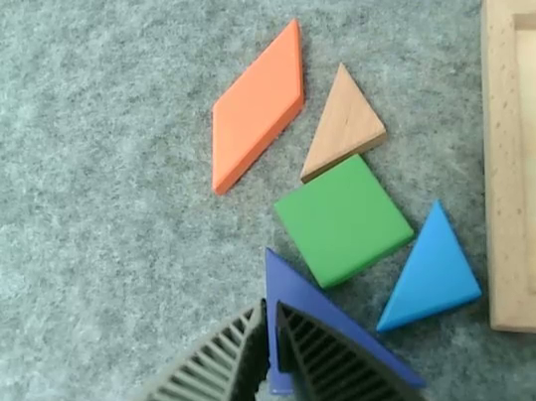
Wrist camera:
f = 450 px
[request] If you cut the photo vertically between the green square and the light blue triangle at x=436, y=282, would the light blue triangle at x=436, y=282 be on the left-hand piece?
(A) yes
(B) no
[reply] B
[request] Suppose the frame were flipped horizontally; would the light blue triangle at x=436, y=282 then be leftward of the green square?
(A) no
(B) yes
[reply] B
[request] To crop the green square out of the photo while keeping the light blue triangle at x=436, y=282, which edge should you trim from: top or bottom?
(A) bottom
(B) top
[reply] B
